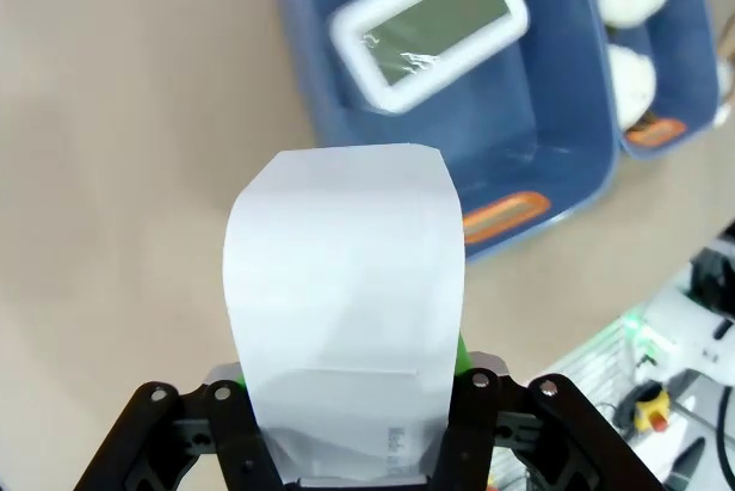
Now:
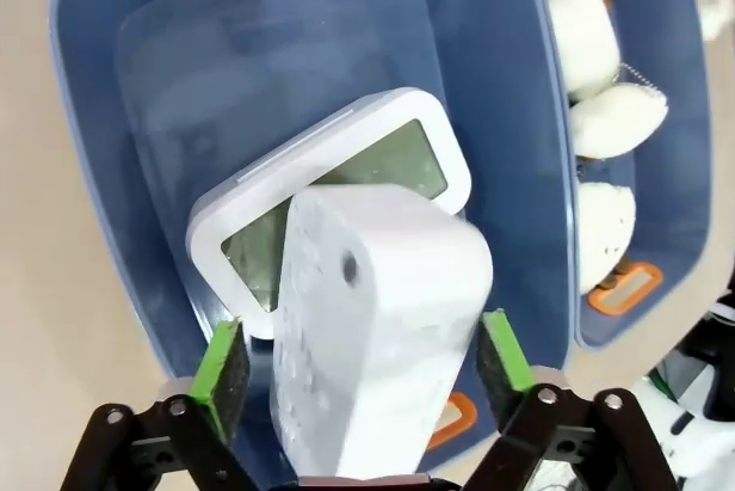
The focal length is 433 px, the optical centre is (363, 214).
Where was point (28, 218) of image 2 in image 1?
[178, 50]
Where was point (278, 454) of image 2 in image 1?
hidden
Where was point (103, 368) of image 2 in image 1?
[231, 182]
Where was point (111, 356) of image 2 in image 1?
[241, 170]
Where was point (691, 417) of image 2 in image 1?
[730, 324]
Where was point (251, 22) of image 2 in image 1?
out of view
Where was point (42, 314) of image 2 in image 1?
[180, 134]
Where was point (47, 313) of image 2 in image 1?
[185, 132]
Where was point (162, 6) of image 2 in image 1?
out of view
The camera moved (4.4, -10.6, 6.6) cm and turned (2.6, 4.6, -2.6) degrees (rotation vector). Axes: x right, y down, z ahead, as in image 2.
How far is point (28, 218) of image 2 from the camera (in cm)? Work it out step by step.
Match in image 1: (178, 50)
Lens distortion: too large to triangulate
Depth by eye ~ 18.6 cm
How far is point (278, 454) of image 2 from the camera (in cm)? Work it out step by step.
Match in image 1: hidden, so can't triangulate
Depth by eye ~ 21.8 cm
